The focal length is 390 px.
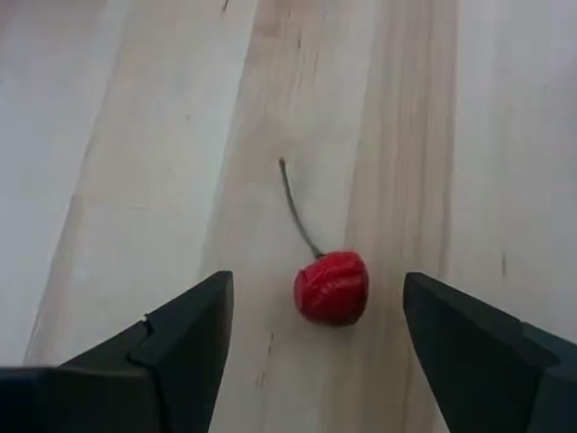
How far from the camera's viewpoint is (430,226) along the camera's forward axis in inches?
5.01

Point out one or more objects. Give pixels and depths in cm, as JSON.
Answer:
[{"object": "red cherry", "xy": [332, 286], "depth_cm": 10.7}, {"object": "thin stem", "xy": [292, 208], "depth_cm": 12.7}]

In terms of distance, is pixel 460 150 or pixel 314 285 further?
pixel 460 150

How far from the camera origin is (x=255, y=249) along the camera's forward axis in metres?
0.124

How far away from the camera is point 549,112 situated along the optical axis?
13.8 centimetres

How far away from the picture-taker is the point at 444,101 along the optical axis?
0.451 ft

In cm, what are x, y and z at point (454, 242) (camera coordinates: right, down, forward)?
(5.4, 0.8, 12.6)

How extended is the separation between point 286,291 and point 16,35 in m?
0.133

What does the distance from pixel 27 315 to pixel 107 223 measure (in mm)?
37

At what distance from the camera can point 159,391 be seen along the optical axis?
5.7 centimetres

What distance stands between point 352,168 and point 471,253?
4.7 centimetres

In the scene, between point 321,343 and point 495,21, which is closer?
point 321,343

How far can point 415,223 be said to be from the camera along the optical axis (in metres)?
0.127

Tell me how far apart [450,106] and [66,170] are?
0.133 m

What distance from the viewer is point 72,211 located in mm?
125

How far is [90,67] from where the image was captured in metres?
0.136

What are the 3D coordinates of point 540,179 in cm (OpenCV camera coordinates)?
(8.5, -1.2, 13.2)
